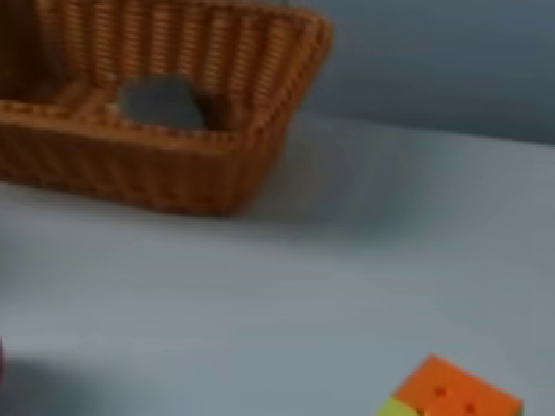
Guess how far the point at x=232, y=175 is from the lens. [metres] 0.617 m
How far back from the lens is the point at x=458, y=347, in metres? 0.552 m
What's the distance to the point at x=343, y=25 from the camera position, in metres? 0.826 m
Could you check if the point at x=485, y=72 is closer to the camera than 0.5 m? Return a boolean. False
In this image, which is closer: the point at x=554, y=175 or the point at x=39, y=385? The point at x=39, y=385
